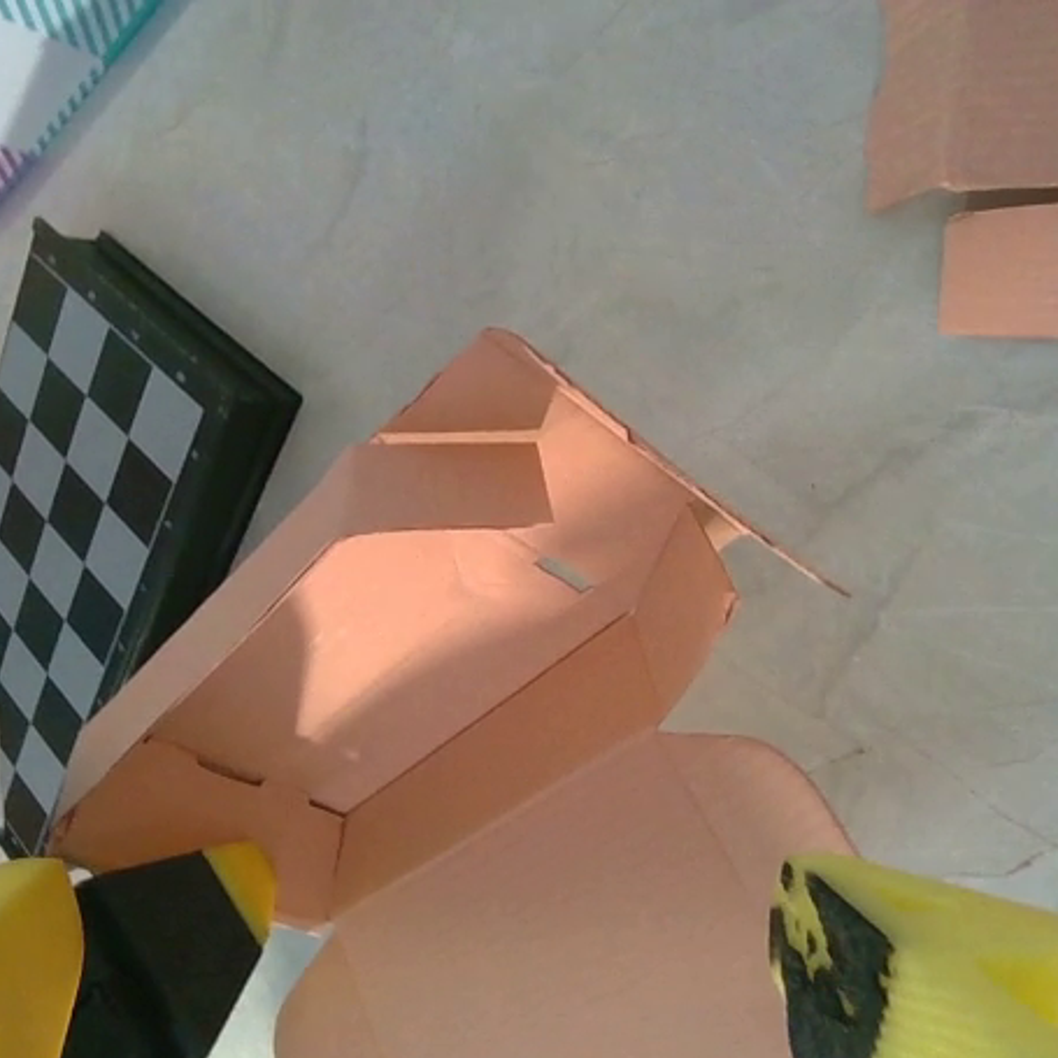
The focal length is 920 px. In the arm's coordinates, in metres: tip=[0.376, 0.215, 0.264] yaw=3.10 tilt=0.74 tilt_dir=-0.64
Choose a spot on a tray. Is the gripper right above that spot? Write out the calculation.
Tray: at (440, 631)
Where the gripper would land: (887, 619)
Error right in the image ≈ -0.100 m
Error up in the image ≈ 0.002 m
Image right, in the arm's axes = (cos(yaw), sin(yaw)) = (cos(3.10), sin(3.10)) = (-0.999, 0.042)
Image up, in the arm's axes = (-sin(yaw), cos(yaw)) = (-0.042, -0.999)
Move = error right × image right + error up × image up = -0.100 × (-0.999, 0.042) + 0.002 × (-0.042, -0.999) = (0.100, -0.006) m
Target = tip + move = (0.376, 0.215) + (0.100, -0.006) = (0.476, 0.209) m
Length of the move = √(0.100² + (-0.006)²) = 0.100 m
Lined up (within 0.02 m)? 0.100 ≥ 0.02, so no
